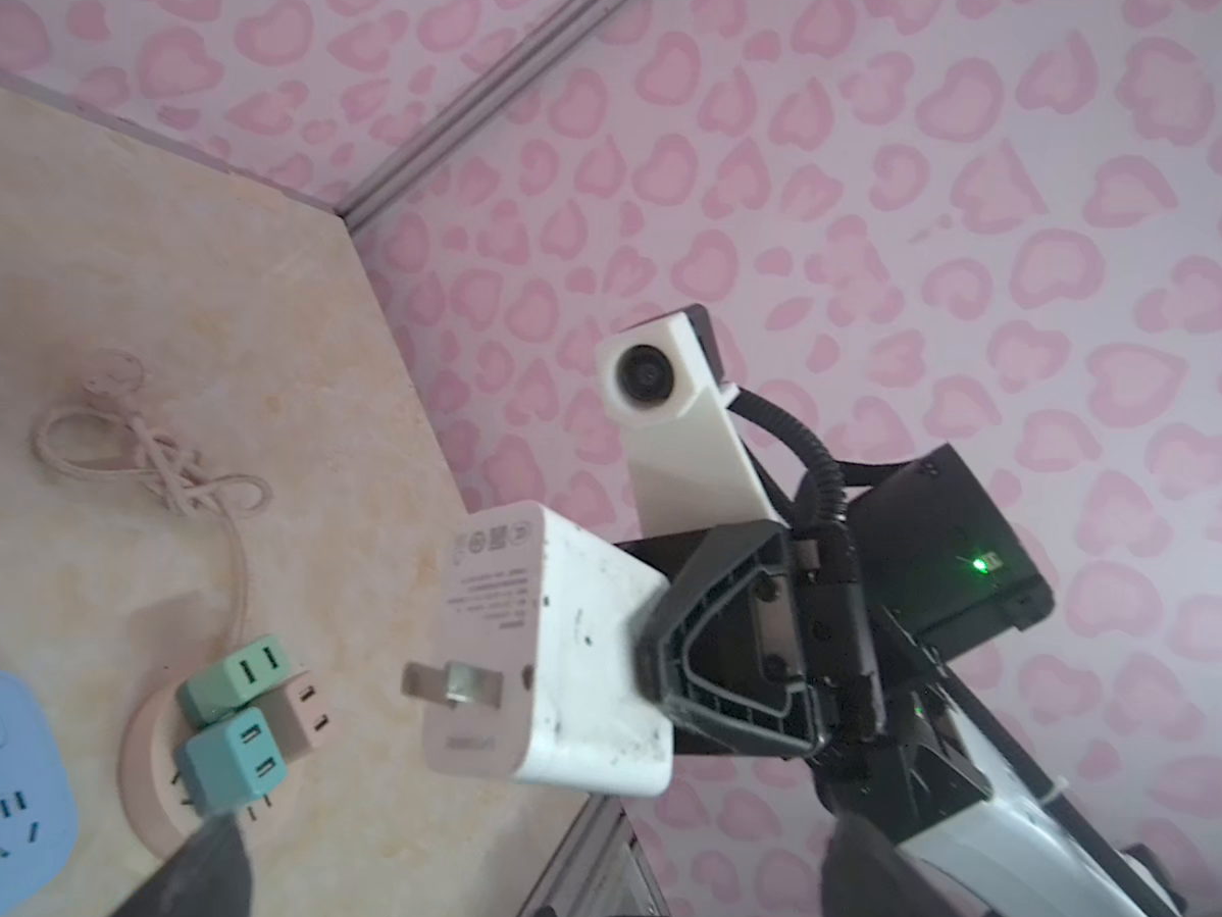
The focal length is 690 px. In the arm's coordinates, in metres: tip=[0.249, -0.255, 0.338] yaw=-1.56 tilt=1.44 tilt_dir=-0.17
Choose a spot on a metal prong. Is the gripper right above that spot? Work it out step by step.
Metal prong: at (451, 686)
Where the gripper would land: below the image
Gap right in the image ≈ 0.008 m
Gap up in the image ≈ 0.040 m
Image right, in the arm's axes = (cos(yaw), sin(yaw)) = (cos(-1.56), sin(-1.56)) = (0.011, -1.000)
Image up, in the arm's axes = (-sin(yaw), cos(yaw)) = (1.000, 0.011)
Move = gap right × image right + gap up × image up = 0.008 × (0.011, -1.000) + 0.040 × (1.000, 0.011) = (0.040, -0.008) m
Target = tip + move = (0.249, -0.255) + (0.040, -0.008) = (0.289, -0.263) m
Distance to move = √(0.040² + (-0.008)²) = 0.041 m
Lined up (within 0.02 m)? 0.041 ≥ 0.02, so no
